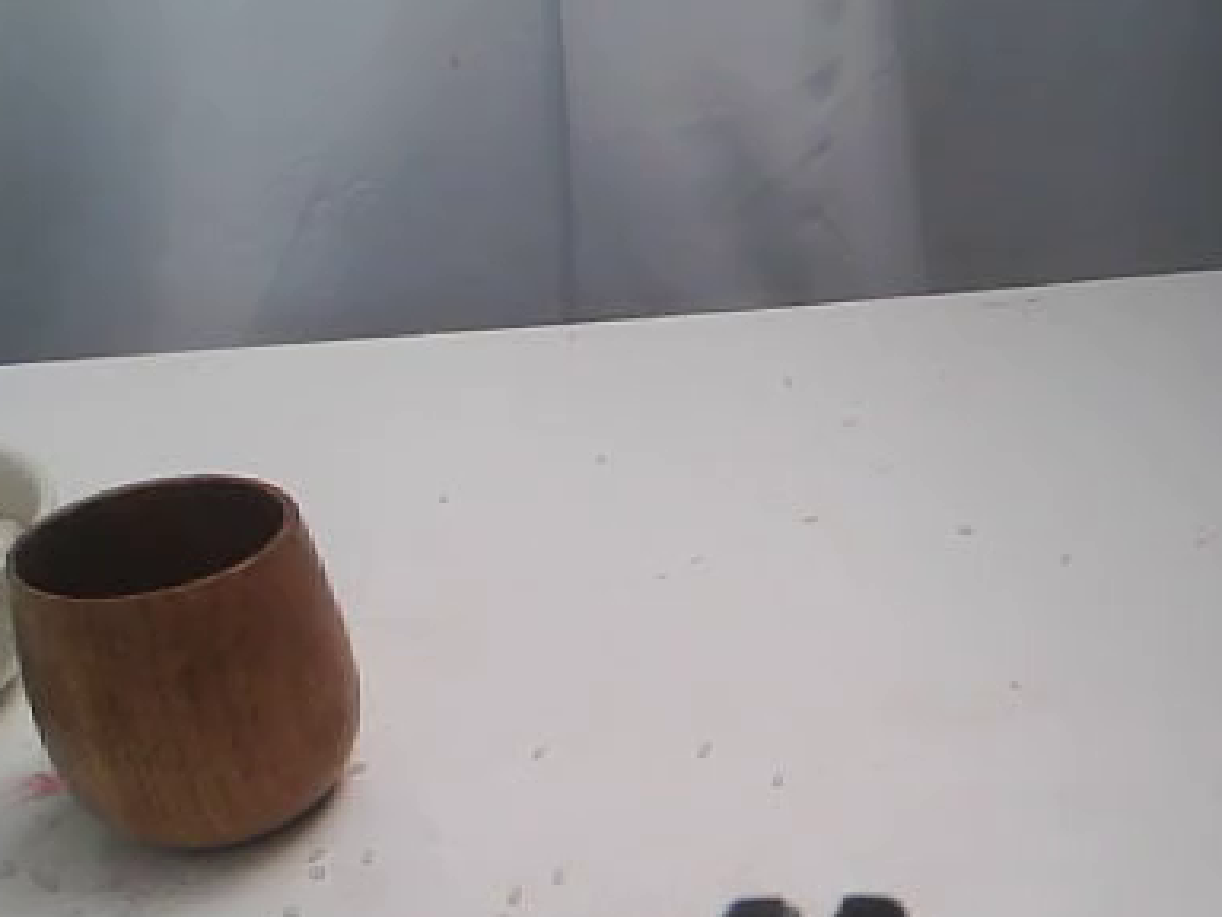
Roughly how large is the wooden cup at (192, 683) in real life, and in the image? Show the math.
Real size ≈ 9.4 cm
Edges: (136, 485), (238, 844)
Size in the image = √((238 − 136)² + (844 − 485)²) = 373 px
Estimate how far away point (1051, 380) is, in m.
0.61
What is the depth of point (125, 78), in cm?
79.6
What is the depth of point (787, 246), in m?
0.83
